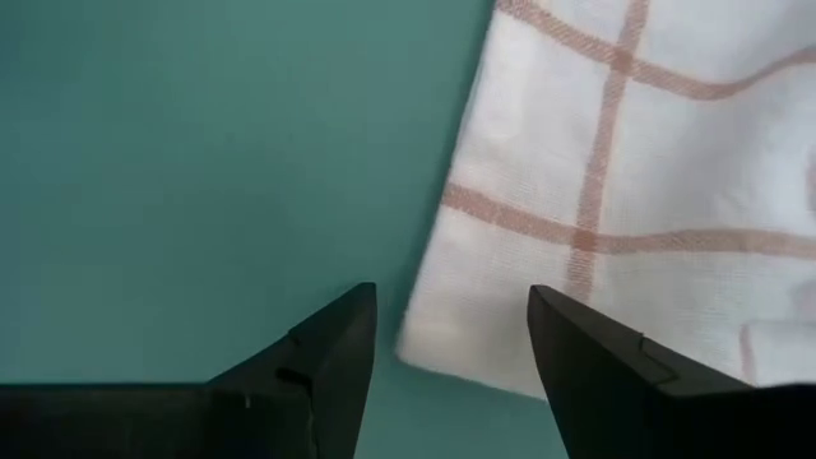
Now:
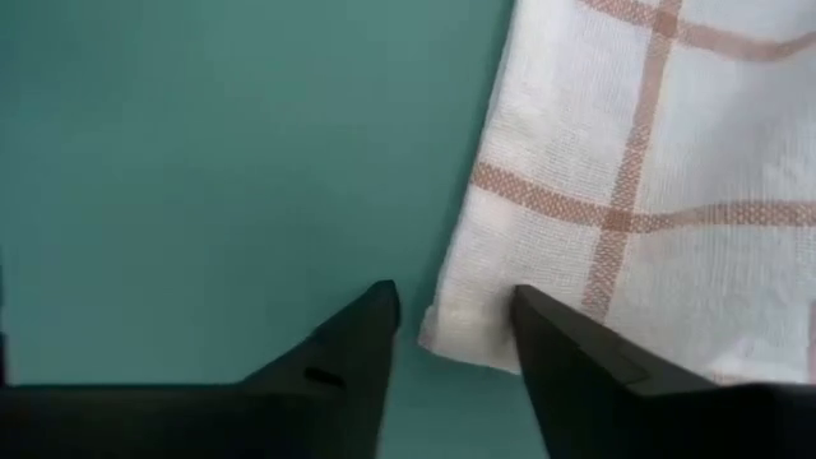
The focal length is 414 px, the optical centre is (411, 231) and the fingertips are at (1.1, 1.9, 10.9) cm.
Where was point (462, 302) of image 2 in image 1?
[435, 314]
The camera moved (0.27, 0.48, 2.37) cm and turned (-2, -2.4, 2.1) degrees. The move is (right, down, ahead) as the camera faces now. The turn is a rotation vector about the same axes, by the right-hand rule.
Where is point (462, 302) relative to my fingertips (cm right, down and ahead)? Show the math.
Same point in image 1: (435, 314)
Lens distortion: small
With the camera's turn undone = (435, 314) rotated by (2, 2.4, -2.1) degrees = (455, 298)
Parallax in x = 455 - 462 = -7 px, too small to triangulate
Depth by eye ≈ 11.1 cm
Right of the camera = (x - centre x) · depth / focal length = (462 - 411) · 11.1 / 414 = 1.4 cm
Down from the camera = (y - centre y) · depth / focal length = (302 - 231) · 11.1 / 414 = 1.9 cm
From the fingertips = (right, down, depth) - fingertips = (1.4, 1.9, 11.1) - (1.1, 1.9, 10.9) = (0.3, 0.0, 0.2) cm
Between the fingers? yes
